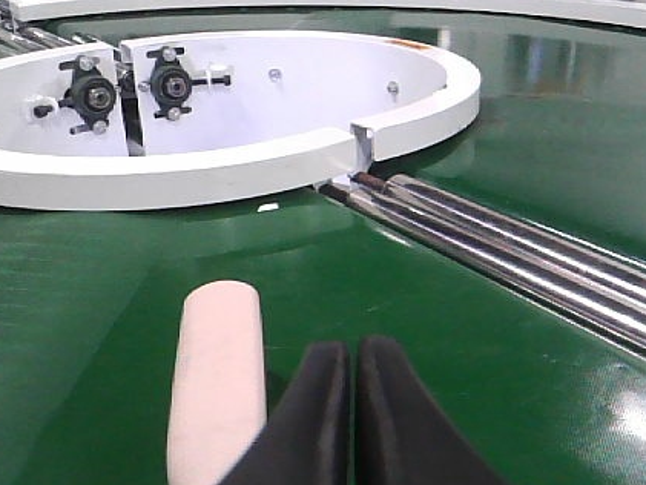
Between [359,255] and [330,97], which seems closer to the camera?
[359,255]

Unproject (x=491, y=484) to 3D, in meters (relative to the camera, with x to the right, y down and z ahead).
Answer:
(0.017, 0.025, 0.078)

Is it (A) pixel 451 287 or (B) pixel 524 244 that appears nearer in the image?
(A) pixel 451 287

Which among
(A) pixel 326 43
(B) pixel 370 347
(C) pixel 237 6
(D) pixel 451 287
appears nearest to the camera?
(B) pixel 370 347

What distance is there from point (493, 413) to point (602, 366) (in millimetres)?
75

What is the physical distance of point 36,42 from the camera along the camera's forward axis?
1.309m

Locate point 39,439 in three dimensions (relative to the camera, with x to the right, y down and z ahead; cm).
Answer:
(-13.6, 9.4, 37.7)

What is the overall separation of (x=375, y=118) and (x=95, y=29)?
912 millimetres

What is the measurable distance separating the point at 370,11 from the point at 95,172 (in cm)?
111.0

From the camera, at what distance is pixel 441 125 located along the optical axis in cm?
72.7

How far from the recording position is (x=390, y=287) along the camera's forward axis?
498 millimetres

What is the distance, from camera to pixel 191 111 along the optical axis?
1132mm

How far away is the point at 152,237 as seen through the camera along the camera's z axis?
0.575m

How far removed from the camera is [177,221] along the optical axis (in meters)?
0.598

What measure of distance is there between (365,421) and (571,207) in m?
0.553

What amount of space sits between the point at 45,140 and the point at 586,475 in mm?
840

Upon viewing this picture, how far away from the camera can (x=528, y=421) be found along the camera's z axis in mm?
375

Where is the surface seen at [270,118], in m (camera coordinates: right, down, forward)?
(-0.078, -0.187, 1.140)

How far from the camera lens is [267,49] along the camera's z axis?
3.669 ft

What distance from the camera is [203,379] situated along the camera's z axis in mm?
317

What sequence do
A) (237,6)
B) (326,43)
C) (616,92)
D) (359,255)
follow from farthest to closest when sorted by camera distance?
(237,6) > (326,43) > (616,92) > (359,255)

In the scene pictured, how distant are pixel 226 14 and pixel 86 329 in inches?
49.79

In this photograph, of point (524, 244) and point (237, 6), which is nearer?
point (524, 244)
